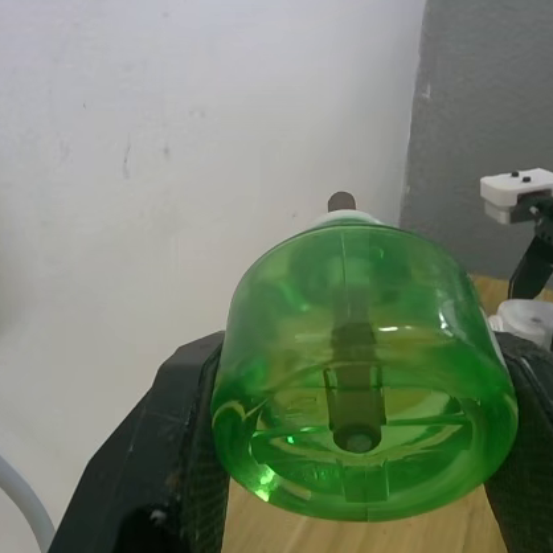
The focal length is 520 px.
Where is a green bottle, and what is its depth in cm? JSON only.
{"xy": [365, 406], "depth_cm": 7.0}
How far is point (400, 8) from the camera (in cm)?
54.4
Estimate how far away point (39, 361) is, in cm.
21.6
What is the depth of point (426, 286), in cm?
7.3
